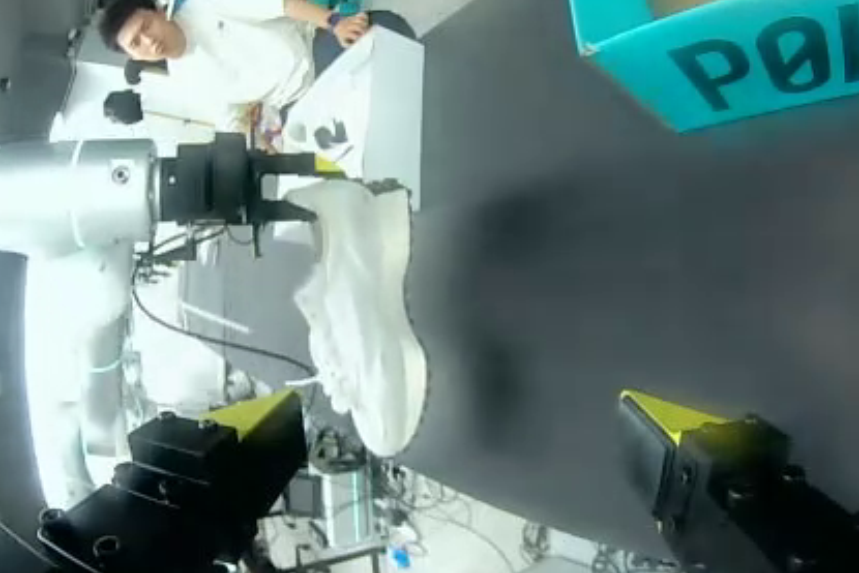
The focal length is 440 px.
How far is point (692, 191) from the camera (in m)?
0.34
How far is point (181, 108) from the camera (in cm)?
415.8
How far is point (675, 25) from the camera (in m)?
0.21
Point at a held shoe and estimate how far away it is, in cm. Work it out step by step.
Location: (361, 319)
Edge pixels: (307, 324), (406, 314)
Apparent size = √((406 − 307)² + (324 − 314)²) = 100 px
Physical size ≈ 9.8 cm
Depth = focal length × physical size / apparent size = 440 × 9.8 / 100 = 43.1 cm
